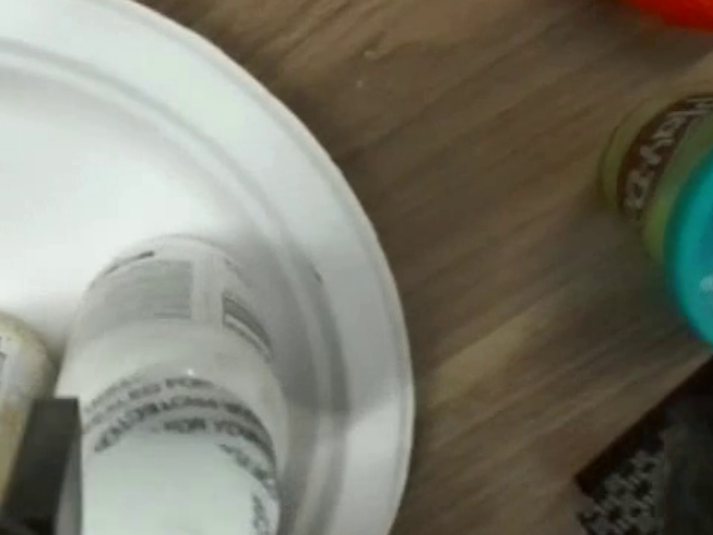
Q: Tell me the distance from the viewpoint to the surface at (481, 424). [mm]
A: Somewhere near 286 millimeters.
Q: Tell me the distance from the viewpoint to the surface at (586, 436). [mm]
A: Somewhere near 292 millimeters.
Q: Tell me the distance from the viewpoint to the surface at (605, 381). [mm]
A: Somewhere near 287 millimeters.
